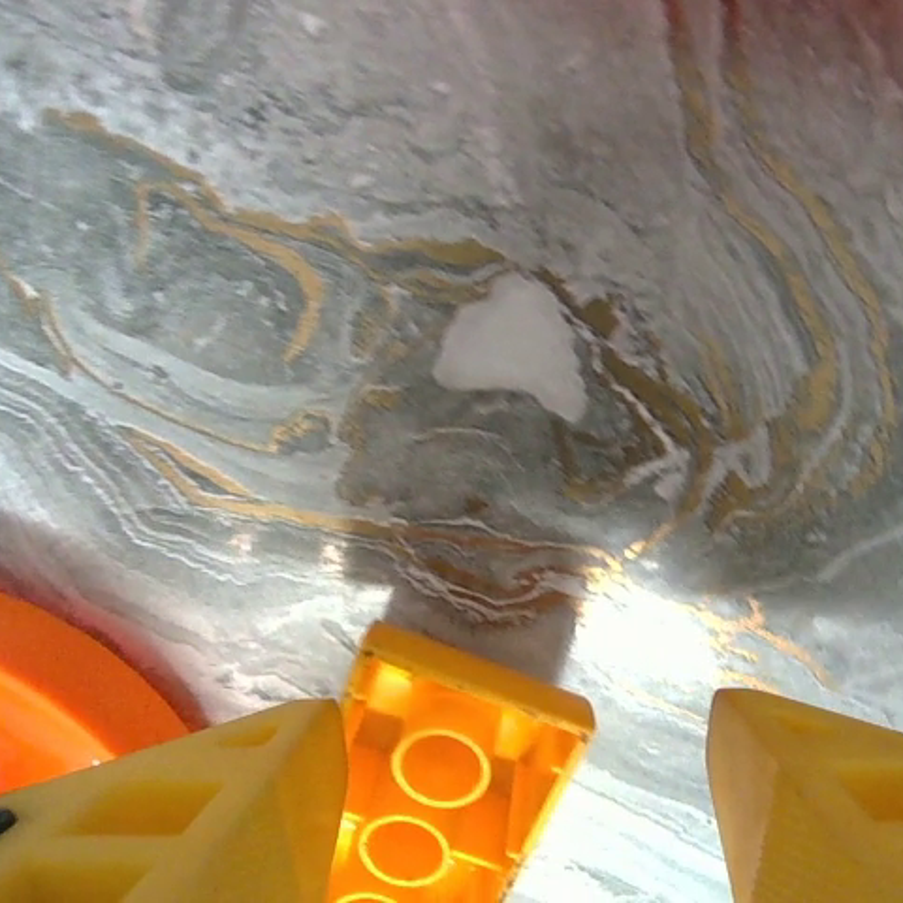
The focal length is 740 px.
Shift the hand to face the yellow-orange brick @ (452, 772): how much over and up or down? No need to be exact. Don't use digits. eleven millimetres to the left and fourteen millimetres down
